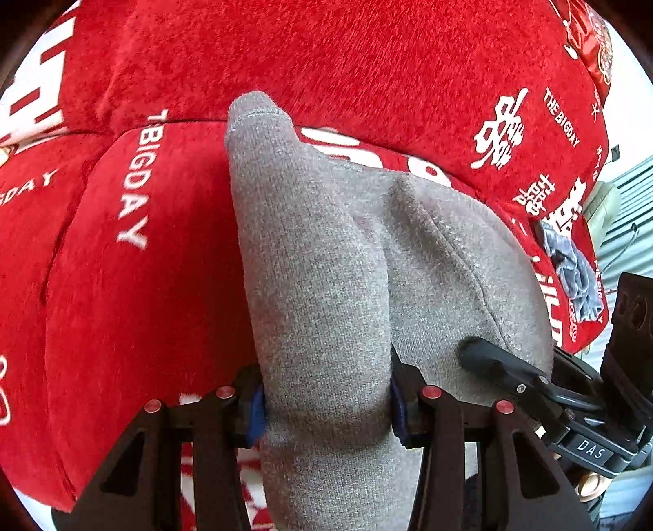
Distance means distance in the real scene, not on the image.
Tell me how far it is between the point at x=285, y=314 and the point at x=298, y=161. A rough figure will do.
67 millimeters
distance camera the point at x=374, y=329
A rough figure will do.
92 millimeters
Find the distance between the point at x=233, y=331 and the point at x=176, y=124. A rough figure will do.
288 millimeters
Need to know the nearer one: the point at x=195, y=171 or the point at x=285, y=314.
The point at x=285, y=314
